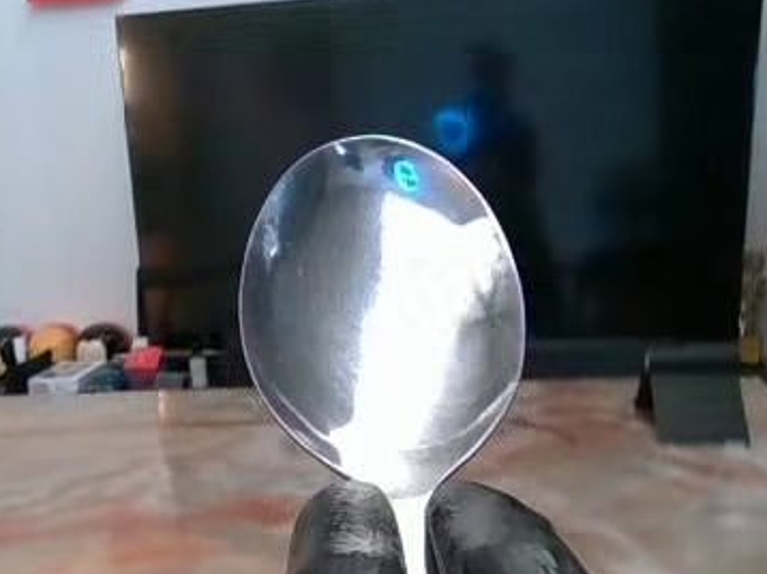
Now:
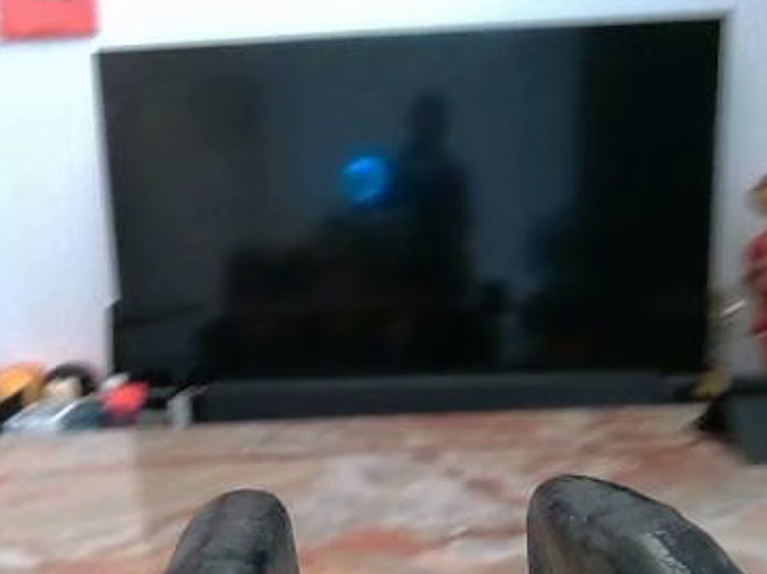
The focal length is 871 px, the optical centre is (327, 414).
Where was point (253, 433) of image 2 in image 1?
[211, 399]
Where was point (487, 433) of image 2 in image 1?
hidden
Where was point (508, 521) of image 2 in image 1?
hidden
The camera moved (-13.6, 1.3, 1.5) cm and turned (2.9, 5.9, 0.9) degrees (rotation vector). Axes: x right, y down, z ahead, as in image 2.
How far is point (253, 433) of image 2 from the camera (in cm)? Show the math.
In image 1: (211, 399)
Lens distortion: small
With the camera's turn undone = (211, 399) rotated by (-2.9, -5.9, -0.9) degrees = (118, 446)
Disparity in x = 118 − 253 = -135 px
Pixels from centre = 118 − 327 = -209 px
Depth = (focal length × move right − pixels from centre × move ahead) ÷ disparity = (871 × (-13.6) − (-209) × 1.5) ÷ (-135) = (-11845.6 − (-313.5)) ÷ (-135) = -11532.1 ÷ (-135) = 85.4 cm
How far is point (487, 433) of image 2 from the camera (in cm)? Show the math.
In image 1: hidden, so can't triangulate
Estimated depth ≈ 80.3 cm
